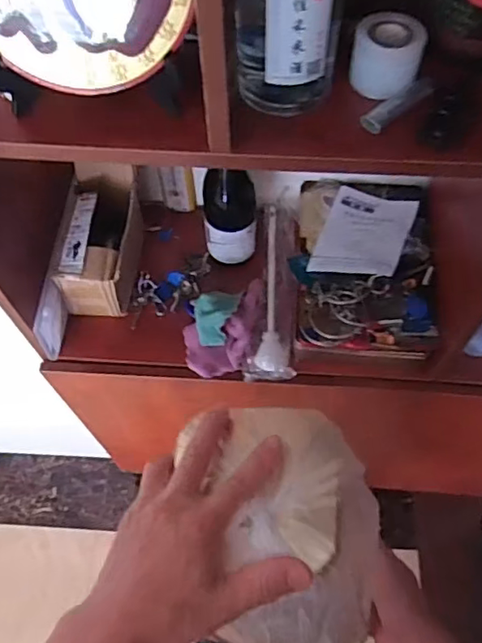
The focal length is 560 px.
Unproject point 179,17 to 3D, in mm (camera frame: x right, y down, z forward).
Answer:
(-46, -226, 421)

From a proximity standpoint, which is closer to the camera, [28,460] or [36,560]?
[36,560]

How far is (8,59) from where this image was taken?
0.442m

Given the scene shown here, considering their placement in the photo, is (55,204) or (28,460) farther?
(28,460)

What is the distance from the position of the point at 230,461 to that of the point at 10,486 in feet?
4.012

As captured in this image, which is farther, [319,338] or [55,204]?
[55,204]

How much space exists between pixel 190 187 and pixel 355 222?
28.3 cm

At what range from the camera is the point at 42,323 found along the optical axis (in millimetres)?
777

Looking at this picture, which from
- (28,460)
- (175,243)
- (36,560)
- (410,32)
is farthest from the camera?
(28,460)

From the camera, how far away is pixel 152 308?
0.884 m

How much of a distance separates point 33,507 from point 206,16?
1.339 meters

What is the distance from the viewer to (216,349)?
0.842 meters

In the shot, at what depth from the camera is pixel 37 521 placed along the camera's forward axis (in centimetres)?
139.3

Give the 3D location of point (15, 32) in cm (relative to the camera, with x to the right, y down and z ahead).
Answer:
(-17.1, -21.9, 42.9)

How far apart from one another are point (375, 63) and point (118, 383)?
0.607 meters

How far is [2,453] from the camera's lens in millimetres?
1462

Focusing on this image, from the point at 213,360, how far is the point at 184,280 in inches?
5.63

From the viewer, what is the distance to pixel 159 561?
1.137ft

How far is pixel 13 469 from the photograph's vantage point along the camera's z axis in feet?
4.790

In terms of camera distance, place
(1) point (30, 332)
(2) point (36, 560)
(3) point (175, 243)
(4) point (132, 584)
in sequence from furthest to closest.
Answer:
(2) point (36, 560), (3) point (175, 243), (1) point (30, 332), (4) point (132, 584)

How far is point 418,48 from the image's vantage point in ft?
1.544

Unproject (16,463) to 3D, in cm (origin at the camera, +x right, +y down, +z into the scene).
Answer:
(-58.8, 37.2, 146.2)

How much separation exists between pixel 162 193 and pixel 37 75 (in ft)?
1.675
